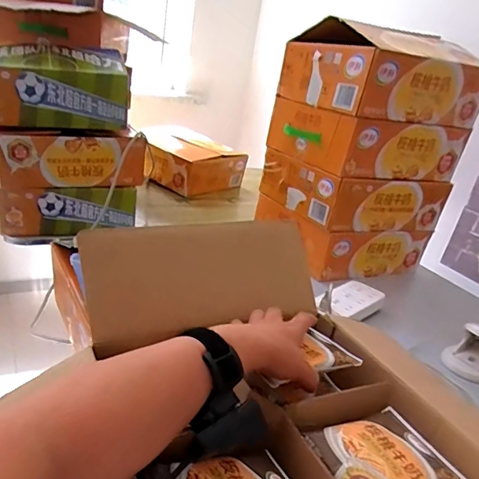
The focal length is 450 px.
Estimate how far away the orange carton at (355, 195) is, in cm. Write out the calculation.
Edge pixels: (260, 181), (439, 216)
Real size ≈ 41.6 cm
Size in pixels = √((439 − 260)² + (216 − 181)²) = 182 px
Distance = focal length × real size ÷ size in pixels = 450 × 41.6 ÷ 182 = 102.9 cm
